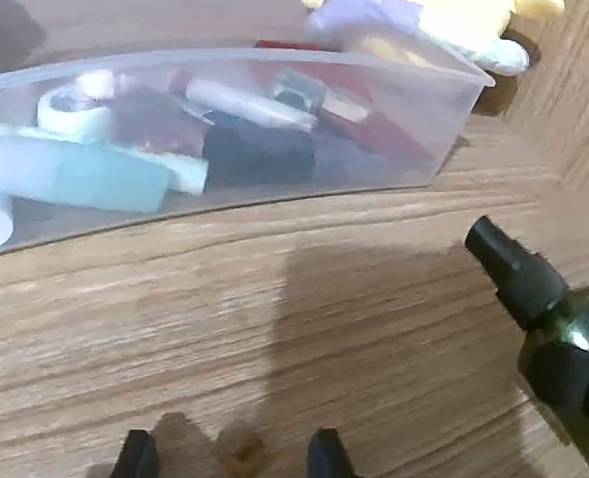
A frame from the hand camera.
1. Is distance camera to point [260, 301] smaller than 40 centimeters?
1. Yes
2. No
1
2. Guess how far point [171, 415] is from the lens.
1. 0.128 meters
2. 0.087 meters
1
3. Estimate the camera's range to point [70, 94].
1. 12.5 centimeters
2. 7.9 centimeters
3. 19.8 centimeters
1
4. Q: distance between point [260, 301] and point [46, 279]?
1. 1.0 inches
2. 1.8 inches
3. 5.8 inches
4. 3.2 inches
4
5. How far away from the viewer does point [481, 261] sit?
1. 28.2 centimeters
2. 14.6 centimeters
2
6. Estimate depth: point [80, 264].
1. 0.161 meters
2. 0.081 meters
1
